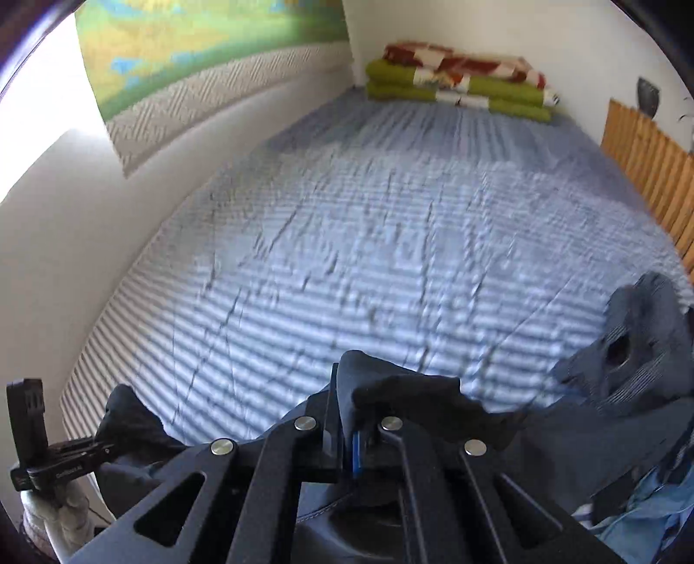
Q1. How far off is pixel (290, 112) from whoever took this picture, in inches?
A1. 36.6 in

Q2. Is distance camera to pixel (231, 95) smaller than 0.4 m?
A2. no

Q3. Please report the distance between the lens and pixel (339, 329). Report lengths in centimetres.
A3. 32.3 cm

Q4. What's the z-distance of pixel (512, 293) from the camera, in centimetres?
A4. 30.7 cm

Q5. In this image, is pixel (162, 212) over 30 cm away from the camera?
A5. yes

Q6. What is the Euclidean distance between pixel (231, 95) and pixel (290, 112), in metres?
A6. 0.368 m

